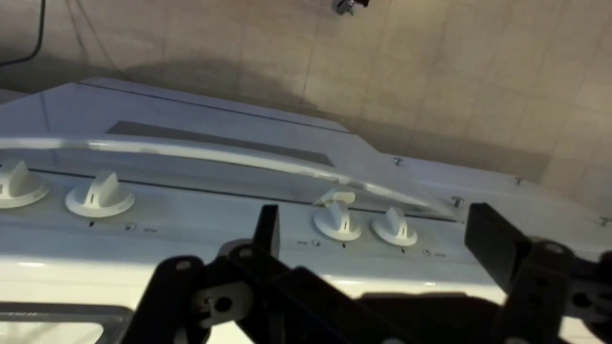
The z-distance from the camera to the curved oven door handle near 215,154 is 44.6 cm.
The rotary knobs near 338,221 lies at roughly 40.7 cm from the camera.
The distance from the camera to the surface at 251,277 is 10.4 cm.
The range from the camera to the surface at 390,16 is 121.6 cm.
